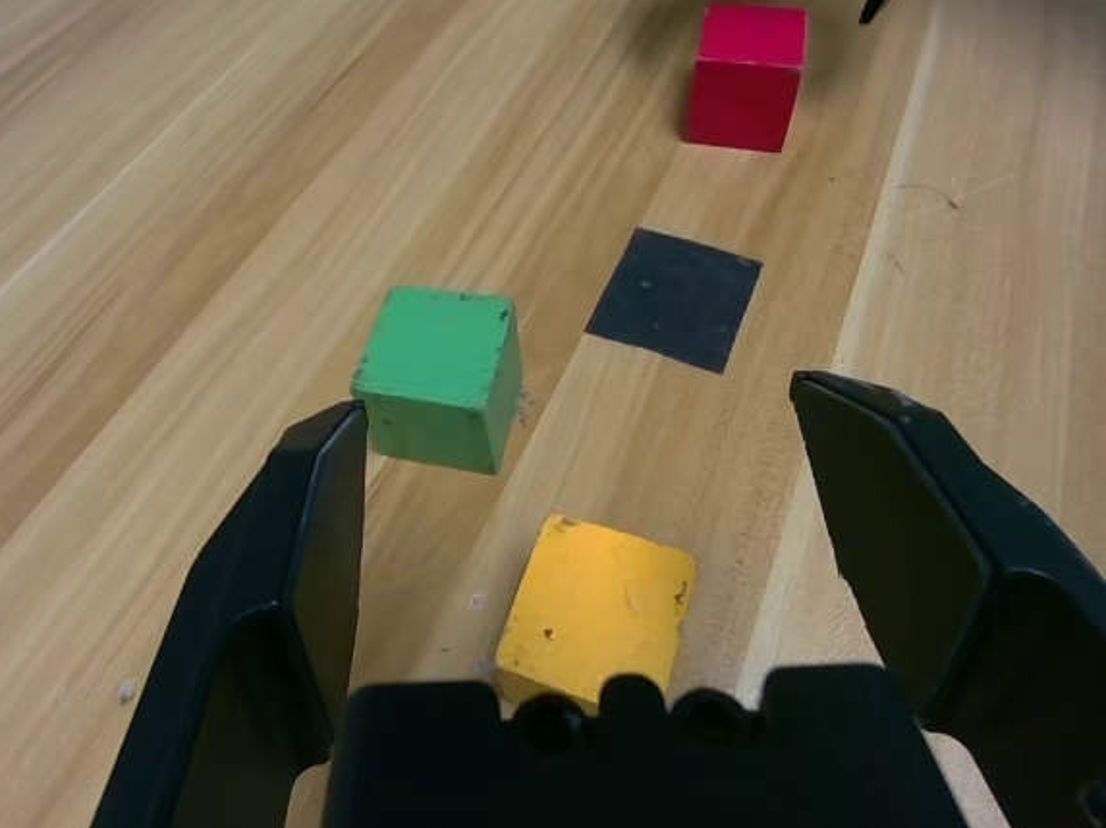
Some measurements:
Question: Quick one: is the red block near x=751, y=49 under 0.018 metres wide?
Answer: no

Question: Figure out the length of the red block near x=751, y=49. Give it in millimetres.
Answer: It's 53 millimetres long.

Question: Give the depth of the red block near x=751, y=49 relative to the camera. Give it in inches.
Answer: That's 11.4 inches.

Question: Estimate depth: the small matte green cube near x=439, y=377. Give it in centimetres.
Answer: 21.6 centimetres or so.

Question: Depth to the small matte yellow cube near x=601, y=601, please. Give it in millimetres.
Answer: The camera is 178 millimetres from the small matte yellow cube near x=601, y=601.

